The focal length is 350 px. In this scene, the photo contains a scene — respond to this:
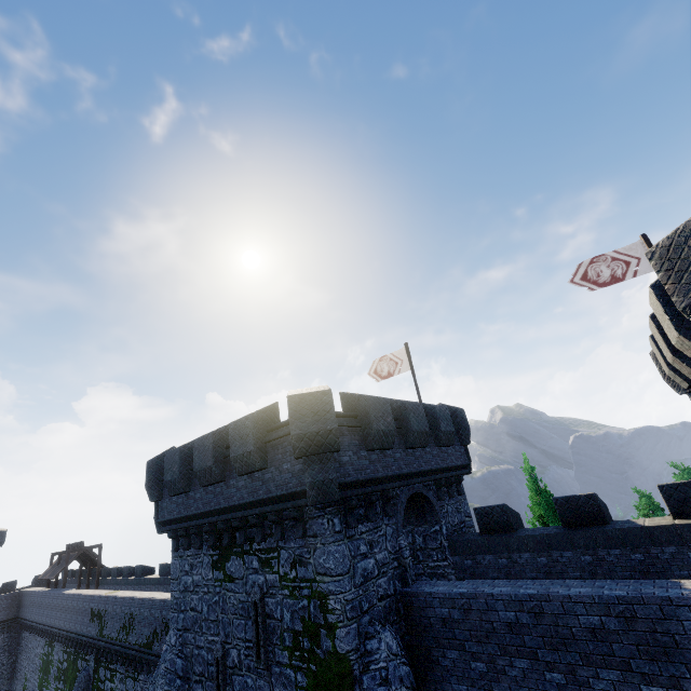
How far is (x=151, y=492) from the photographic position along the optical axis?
15547mm

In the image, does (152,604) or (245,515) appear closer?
(245,515)

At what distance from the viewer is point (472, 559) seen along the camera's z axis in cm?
1304

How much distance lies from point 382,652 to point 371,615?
2.75ft

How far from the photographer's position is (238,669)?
433 inches

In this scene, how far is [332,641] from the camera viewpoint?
352 inches

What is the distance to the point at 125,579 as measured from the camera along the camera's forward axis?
1265 inches

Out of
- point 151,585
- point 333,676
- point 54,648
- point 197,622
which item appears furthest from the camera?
point 54,648

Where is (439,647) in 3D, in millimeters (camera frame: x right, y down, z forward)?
(2687, 8584, 9828)

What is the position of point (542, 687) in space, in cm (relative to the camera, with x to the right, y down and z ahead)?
(467, 810, 819)

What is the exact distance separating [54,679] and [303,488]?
1547 inches

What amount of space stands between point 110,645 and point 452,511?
83.1 ft

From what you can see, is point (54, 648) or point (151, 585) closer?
point (151, 585)

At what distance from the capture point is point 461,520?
15445mm

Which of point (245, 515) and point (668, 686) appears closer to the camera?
point (668, 686)

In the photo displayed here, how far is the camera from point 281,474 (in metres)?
10.7

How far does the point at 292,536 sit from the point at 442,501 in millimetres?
7249

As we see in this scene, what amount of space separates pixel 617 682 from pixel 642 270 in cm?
1305

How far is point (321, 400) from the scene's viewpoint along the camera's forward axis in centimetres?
1039

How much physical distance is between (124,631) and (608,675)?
26.8m

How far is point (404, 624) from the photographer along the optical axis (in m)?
10.5

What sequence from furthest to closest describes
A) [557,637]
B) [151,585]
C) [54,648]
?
[54,648]
[151,585]
[557,637]

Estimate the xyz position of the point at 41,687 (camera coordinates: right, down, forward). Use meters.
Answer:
(-27.46, 30.88, 31.22)
